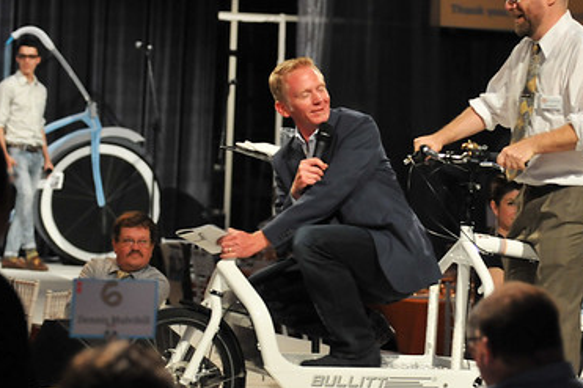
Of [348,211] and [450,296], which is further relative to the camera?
[450,296]

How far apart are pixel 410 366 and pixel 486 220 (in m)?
7.94

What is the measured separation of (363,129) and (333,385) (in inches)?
34.3

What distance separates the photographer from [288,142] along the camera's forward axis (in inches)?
340

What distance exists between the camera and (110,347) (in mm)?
3097

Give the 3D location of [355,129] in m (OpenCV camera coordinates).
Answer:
(0.22, -0.22, 8.32)

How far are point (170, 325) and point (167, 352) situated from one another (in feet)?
0.35

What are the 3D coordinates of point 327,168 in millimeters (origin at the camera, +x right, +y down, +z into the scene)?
(121, -84, 8262)

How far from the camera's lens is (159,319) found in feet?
26.6

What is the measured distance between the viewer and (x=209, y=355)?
8196 millimetres

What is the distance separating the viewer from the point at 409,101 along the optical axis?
1728 cm

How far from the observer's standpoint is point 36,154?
18295 millimetres

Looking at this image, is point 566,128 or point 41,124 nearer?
point 566,128

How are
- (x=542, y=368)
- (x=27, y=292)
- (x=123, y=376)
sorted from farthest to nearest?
(x=27, y=292), (x=542, y=368), (x=123, y=376)

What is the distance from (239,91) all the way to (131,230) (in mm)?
11451

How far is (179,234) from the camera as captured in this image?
8.29 m

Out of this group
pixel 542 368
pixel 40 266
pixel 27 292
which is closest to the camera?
pixel 542 368

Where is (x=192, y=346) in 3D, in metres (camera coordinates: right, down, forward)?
(-0.33, 0.51, 8.21)

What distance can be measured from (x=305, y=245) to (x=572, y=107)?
0.99 metres

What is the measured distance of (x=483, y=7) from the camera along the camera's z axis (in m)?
16.7

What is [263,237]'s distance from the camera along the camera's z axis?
8.12m

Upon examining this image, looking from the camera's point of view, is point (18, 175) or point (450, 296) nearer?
point (450, 296)

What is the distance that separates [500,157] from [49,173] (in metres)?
11.4
